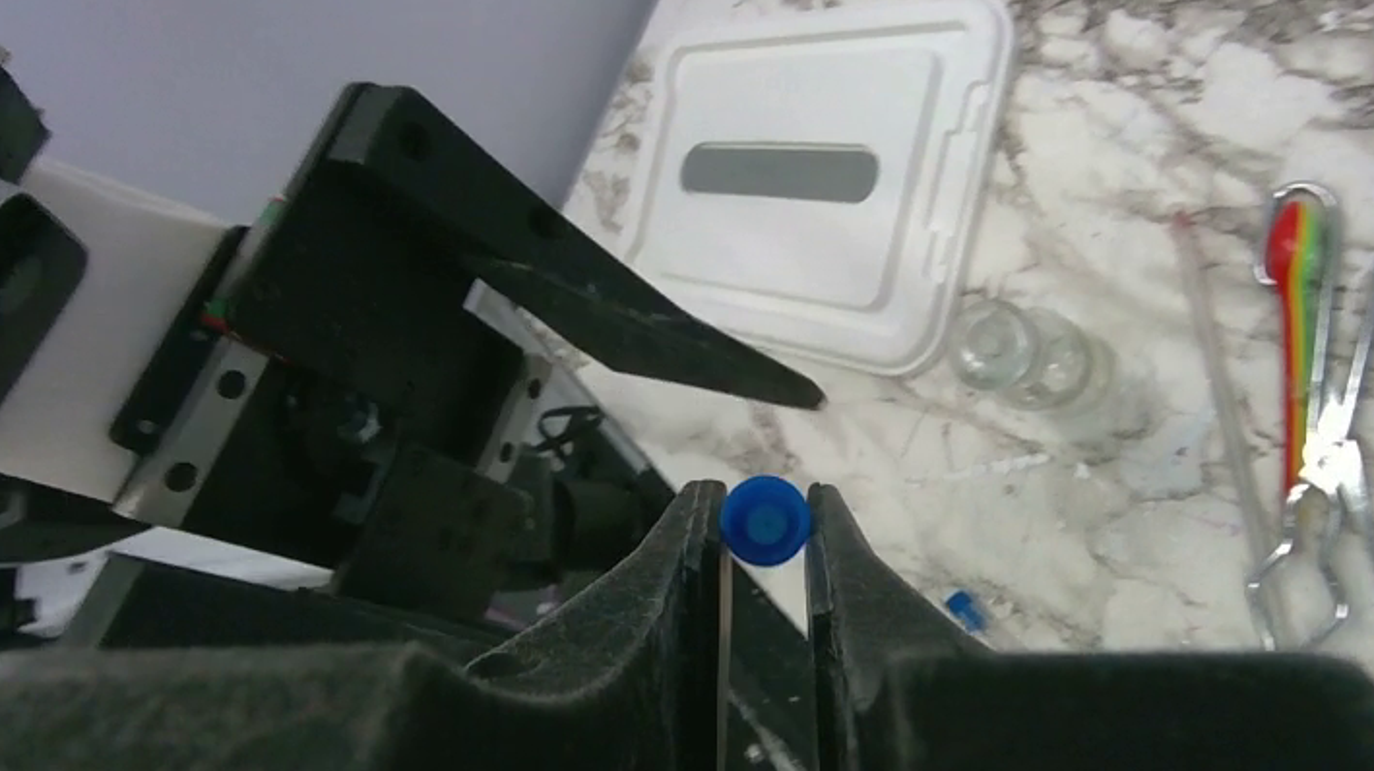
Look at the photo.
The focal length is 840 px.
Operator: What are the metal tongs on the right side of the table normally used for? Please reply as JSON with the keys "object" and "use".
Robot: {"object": "metal tongs", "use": "gripping and lifting items without touching them by hand"}
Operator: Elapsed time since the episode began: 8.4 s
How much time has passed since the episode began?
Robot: 8.4 seconds
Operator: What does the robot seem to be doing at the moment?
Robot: It seems to be holding a small round blue item between its gripper fingers above a marble-patterned table.
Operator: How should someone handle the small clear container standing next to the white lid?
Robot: Hold it gently and keep it upright, since it may be breakable and could tip over easily.
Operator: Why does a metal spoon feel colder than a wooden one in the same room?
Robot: Metal conducts heat away from your hand faster than wood does, so it feels colder even at the same temperature.
